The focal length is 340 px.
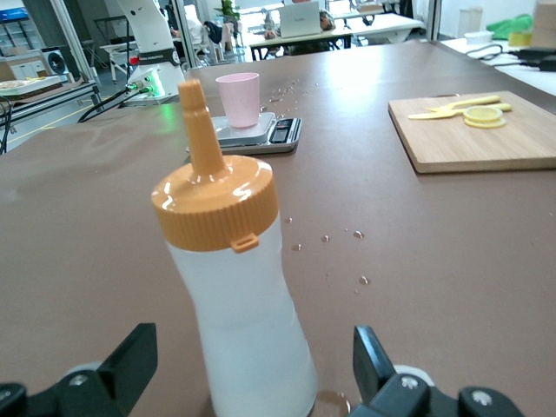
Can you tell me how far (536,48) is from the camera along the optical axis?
3.321ft

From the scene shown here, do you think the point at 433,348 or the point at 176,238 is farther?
the point at 433,348

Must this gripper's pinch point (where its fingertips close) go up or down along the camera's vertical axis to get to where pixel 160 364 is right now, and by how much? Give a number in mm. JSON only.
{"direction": "down", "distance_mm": 57}

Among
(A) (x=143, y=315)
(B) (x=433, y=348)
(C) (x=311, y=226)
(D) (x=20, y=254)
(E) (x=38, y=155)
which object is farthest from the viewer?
(E) (x=38, y=155)

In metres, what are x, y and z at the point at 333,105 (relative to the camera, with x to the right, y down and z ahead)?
(0.127, -0.250, 0.803)

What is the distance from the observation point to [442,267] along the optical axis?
303 millimetres

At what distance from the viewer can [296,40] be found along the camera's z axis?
8.827 ft

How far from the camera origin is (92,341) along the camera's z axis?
0.913 feet

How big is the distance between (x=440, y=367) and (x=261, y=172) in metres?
0.187

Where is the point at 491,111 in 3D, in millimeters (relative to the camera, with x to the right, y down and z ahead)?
(354, -165, 559)

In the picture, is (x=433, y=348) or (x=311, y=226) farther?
(x=311, y=226)

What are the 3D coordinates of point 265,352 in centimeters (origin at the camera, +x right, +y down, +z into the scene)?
(-0.7, 7.2, 17.0)

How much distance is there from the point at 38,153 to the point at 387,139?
29.71 inches

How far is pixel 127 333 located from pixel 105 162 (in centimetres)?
47.3

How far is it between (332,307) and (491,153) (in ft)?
1.102

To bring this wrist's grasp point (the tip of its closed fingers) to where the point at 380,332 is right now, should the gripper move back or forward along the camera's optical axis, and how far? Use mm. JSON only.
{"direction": "forward", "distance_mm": 89}

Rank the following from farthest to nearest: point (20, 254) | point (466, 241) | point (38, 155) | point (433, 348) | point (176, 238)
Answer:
point (38, 155) → point (20, 254) → point (466, 241) → point (433, 348) → point (176, 238)

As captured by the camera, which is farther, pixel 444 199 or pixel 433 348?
pixel 444 199

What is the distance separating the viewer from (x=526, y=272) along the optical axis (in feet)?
0.937

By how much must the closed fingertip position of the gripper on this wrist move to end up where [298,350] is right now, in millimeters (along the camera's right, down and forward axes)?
(21, 20, 27)

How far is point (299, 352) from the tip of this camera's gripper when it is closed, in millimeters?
40

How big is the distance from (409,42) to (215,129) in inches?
54.07

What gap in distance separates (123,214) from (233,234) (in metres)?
0.389

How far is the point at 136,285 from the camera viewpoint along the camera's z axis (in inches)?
13.10

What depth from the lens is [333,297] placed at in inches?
11.37

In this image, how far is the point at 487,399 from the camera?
9.3 cm

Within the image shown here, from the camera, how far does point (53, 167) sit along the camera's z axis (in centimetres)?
66.5
